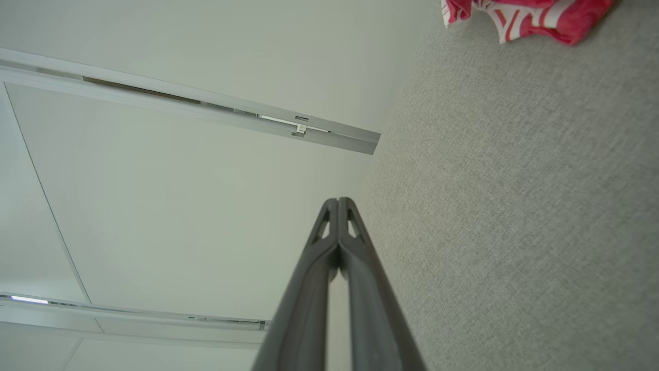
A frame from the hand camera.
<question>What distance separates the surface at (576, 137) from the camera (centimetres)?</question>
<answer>12.3 cm</answer>
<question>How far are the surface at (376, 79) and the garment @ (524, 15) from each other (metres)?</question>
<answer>0.537 m</answer>
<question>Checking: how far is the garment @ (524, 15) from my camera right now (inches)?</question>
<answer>6.2 in</answer>
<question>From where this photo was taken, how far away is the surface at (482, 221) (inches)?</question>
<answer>6.6 in</answer>
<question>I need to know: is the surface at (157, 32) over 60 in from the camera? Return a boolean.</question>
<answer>false</answer>
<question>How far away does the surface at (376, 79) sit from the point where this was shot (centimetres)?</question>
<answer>66.8 cm</answer>
